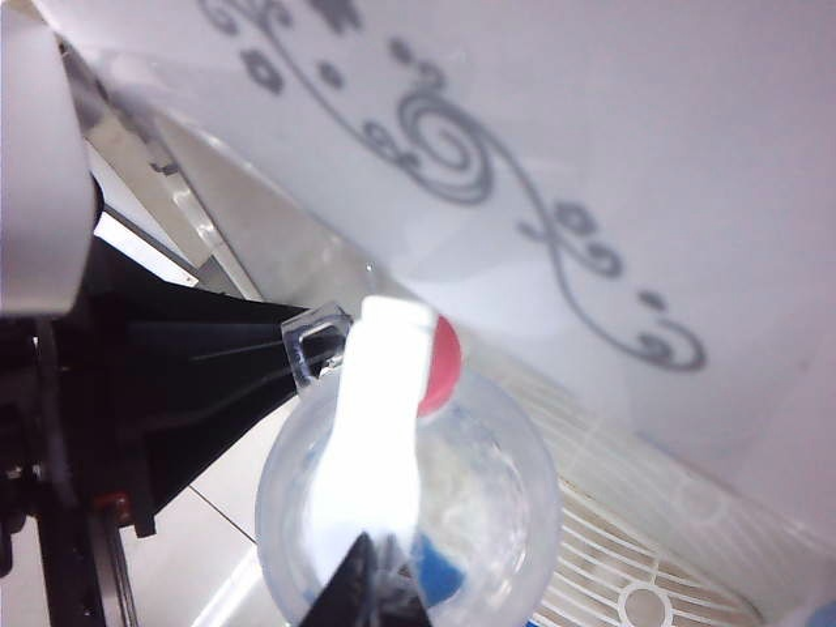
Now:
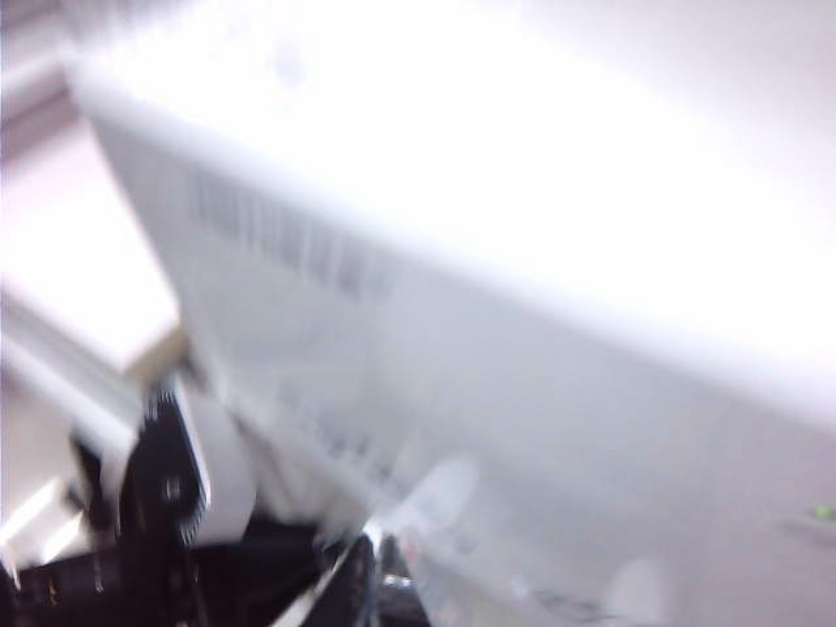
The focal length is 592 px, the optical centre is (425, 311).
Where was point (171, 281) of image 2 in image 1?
out of view
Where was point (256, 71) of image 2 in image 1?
out of view
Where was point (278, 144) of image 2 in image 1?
out of view
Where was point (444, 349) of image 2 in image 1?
out of view
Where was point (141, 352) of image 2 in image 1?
out of view
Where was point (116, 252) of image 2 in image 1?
out of view
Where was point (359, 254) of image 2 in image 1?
out of view
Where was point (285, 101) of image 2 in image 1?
out of view
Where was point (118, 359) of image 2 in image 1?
out of view
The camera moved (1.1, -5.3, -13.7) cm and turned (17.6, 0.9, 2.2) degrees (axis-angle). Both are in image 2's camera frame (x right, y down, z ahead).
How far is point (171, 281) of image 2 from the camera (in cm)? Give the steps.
In image 1: out of view, so can't triangulate
Depth by eye ≈ 20.5 cm
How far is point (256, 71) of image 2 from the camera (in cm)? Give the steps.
In image 1: out of view, so can't triangulate
Depth by eye ≈ 13.8 cm
